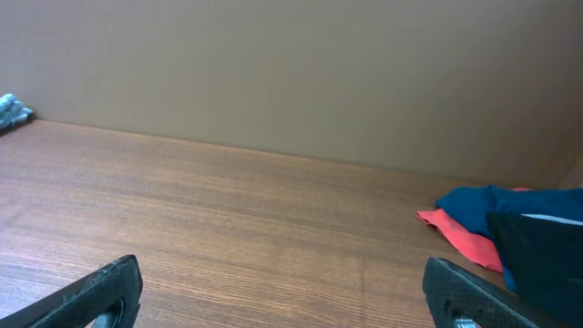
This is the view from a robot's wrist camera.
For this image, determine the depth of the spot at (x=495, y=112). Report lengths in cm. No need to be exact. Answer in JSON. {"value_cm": 52}
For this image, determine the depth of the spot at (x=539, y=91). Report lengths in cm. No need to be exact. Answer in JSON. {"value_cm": 50}
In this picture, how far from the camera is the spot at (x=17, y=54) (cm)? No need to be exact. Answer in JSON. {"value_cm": 59}
